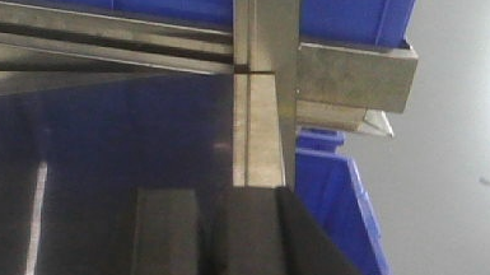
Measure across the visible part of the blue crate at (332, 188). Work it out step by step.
Physical size ~ 25.2 cm
Endpoints: (303, 149), (386, 259)
Apparent size = sqrt((386 - 303)**2 + (259 - 149)**2) = 138 px
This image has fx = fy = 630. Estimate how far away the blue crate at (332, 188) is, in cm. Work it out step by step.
Distance = focal length * physical size / apparent size = 630 * 25.2 / 138 = 115.0 cm
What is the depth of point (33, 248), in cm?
38.2
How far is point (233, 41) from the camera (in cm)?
62.5
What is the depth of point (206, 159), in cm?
47.8
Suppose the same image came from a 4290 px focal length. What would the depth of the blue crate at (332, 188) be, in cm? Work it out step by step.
Distance = focal length * physical size / apparent size = 4290 * 25.2 / 138 = 783.4 cm
